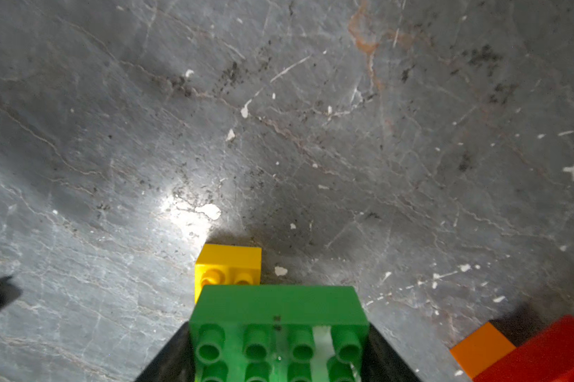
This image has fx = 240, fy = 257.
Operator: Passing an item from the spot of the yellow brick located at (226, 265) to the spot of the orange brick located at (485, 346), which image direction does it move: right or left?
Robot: right
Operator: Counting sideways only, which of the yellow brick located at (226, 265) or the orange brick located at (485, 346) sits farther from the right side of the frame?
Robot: the yellow brick
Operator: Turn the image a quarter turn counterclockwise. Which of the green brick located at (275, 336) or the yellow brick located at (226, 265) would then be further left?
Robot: the yellow brick
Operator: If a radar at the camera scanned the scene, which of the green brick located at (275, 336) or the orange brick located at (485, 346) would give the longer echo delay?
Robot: the orange brick
